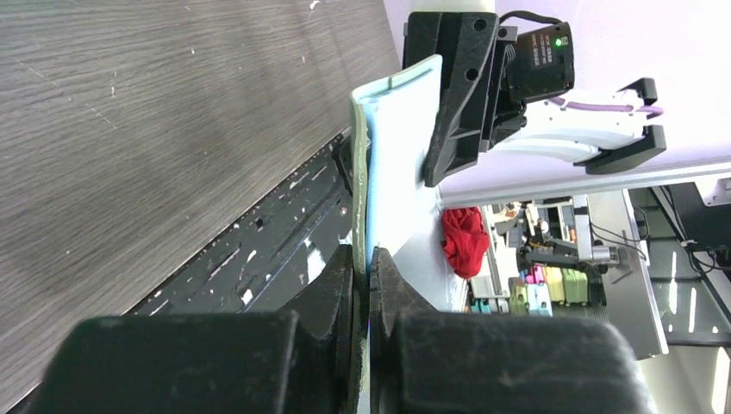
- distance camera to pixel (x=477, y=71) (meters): 0.231
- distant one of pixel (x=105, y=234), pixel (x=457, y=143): pixel (x=457, y=143)
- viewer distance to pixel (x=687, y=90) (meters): 0.629
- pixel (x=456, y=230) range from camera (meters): 0.833
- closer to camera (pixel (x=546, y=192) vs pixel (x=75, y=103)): pixel (x=75, y=103)
